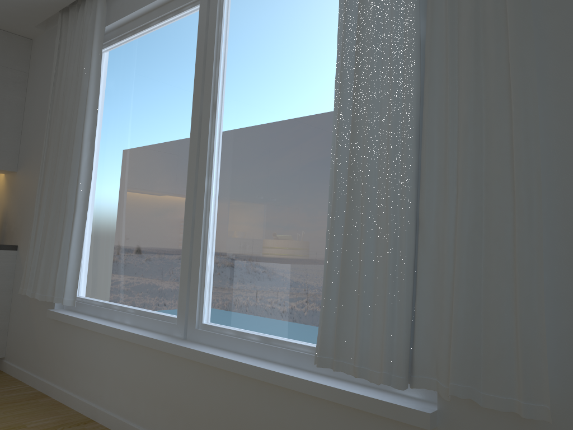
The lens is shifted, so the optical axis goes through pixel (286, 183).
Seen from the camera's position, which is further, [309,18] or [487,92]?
[309,18]

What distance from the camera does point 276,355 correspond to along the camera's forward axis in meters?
2.08

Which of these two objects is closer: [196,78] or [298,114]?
[298,114]

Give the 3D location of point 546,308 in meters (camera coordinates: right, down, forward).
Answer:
(0.72, 0.35, 1.37)

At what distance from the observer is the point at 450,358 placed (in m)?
1.43

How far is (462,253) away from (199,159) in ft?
5.07

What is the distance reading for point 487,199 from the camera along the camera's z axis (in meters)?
1.45

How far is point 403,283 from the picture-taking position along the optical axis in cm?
154

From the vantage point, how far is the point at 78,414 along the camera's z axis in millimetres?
2910

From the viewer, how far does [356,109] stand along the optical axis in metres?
1.77

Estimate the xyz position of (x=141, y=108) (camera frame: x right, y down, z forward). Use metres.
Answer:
(-0.91, -0.47, 3.11)

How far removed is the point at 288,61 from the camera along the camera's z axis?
230cm

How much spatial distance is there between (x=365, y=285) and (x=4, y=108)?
12.0 ft

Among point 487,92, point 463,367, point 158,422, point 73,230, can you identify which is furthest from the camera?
point 73,230

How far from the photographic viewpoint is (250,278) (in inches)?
89.8

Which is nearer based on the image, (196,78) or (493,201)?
(493,201)

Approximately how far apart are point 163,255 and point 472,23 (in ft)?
6.47

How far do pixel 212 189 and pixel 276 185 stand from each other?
441 mm

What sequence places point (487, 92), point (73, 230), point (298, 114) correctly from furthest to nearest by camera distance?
1. point (73, 230)
2. point (298, 114)
3. point (487, 92)

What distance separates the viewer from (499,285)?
1393 millimetres

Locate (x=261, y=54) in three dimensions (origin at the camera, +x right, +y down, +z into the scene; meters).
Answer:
(-0.13, -0.64, 2.43)

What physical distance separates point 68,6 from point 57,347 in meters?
2.47

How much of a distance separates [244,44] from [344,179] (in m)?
1.08
